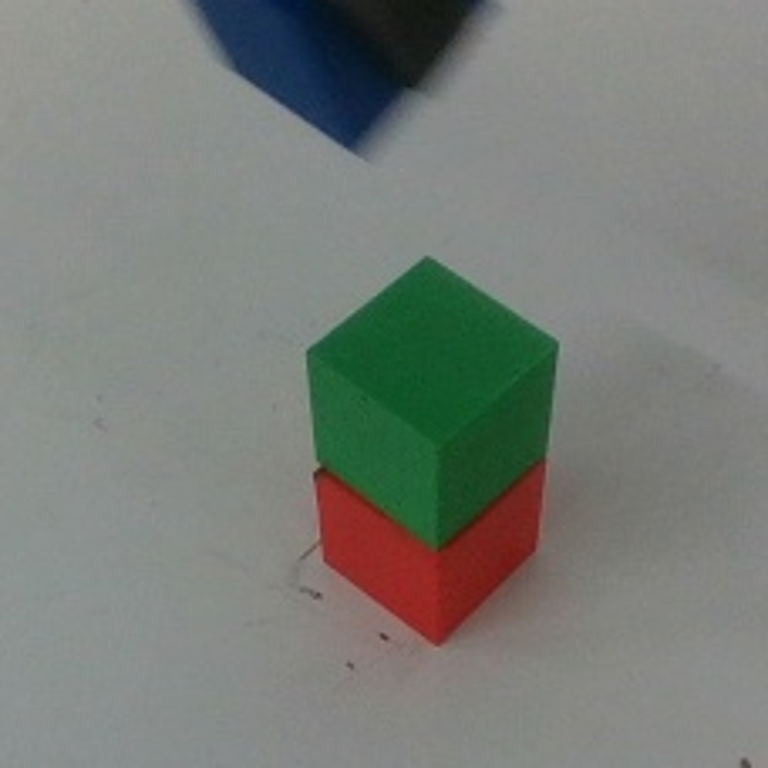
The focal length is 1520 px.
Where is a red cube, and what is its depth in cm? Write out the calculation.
Location: (426, 584)
Edge pixels: (324, 557), (532, 551)
Size in the image = √((532 - 324)² + (557 - 551)²) = 208 px
Physical size ≈ 6.7 cm
Distance from the camera = focal length × physical size / size in the image = 1520 × 6.7 / 208 = 49.0 cm
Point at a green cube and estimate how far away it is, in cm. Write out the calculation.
Location: (436, 368)
Edge pixels: (343, 477), (519, 321)
Size in the image = √((519 - 343)² + (477 - 321)²) = 235 px
Physical size ≈ 6.8 cm
Distance from the camera = focal length × physical size / size in the image = 1520 × 6.8 / 235 = 44.0 cm
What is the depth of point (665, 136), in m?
0.62
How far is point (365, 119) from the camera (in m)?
0.34
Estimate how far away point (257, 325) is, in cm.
56.8
